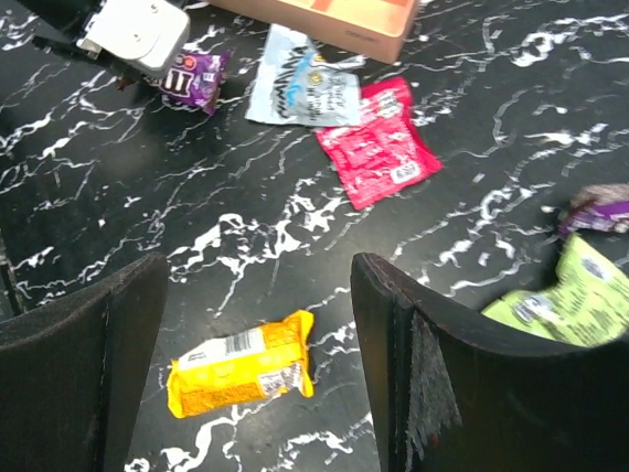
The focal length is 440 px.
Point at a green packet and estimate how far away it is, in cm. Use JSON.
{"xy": [575, 296], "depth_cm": 31.8}
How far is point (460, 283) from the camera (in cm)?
35.1
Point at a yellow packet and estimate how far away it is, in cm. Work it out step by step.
Position in the image: (242, 365)
Edges: (169, 376), (308, 352)
Size in pixels = sqrt((308 - 169)**2 + (376 - 352)**2) = 141 px
Real size ~ 11.1 cm
Distance = focal length * real size / size in pixels = 440 * 11.1 / 141 = 34.6 cm
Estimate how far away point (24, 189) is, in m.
0.421
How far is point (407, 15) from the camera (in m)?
0.356
